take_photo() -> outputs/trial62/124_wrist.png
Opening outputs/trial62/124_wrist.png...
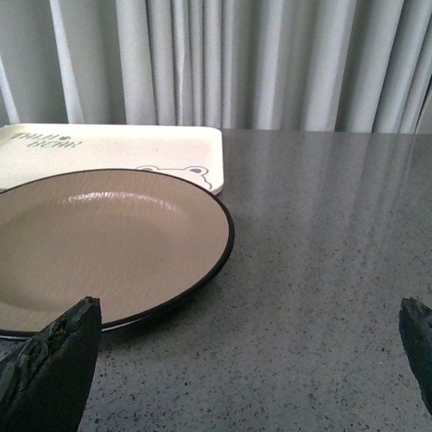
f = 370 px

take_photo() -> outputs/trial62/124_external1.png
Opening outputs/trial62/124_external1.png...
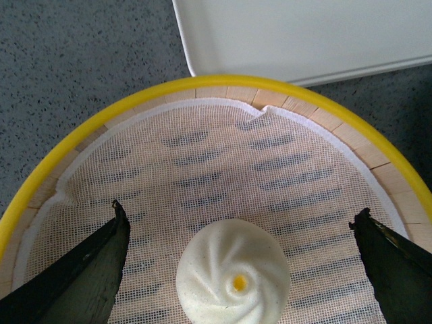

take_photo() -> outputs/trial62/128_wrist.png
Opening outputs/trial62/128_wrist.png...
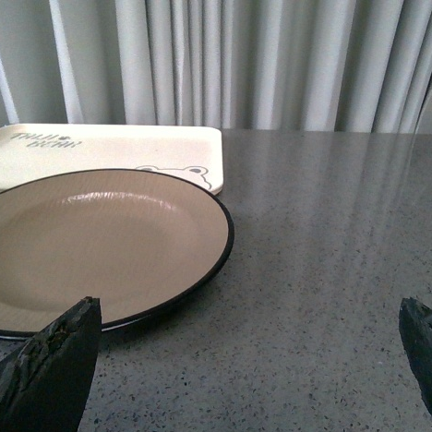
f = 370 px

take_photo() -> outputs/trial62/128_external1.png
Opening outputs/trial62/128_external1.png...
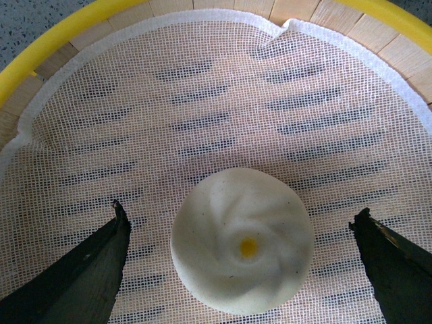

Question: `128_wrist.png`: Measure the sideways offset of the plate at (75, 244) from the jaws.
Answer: It's 12.8 cm to the left.

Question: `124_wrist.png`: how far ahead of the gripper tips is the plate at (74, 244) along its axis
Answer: The plate at (74, 244) is 19.1 cm ahead.

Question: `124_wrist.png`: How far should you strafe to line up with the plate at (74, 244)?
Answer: Around 12.9 cm to the left.

